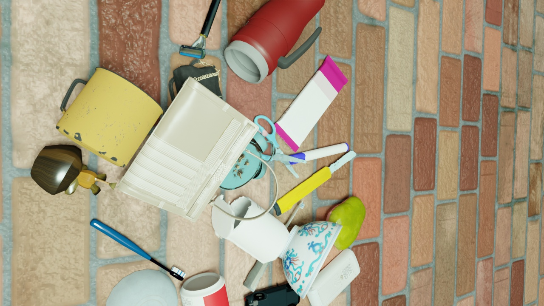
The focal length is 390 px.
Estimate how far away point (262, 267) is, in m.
0.694
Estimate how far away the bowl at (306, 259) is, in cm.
69.5
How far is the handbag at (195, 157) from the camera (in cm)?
55.1
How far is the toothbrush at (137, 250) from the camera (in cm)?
57.5
